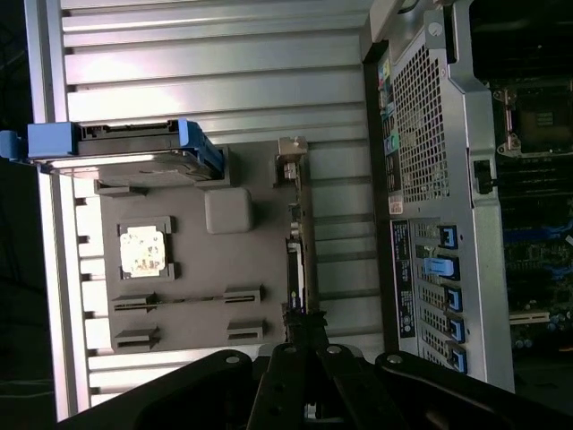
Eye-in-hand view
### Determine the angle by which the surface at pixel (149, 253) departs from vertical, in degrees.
around 89 degrees

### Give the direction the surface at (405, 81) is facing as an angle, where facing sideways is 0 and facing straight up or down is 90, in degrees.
around 1 degree

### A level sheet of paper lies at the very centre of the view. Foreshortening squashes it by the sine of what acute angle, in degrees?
around 89 degrees

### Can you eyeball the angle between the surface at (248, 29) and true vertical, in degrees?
around 90 degrees

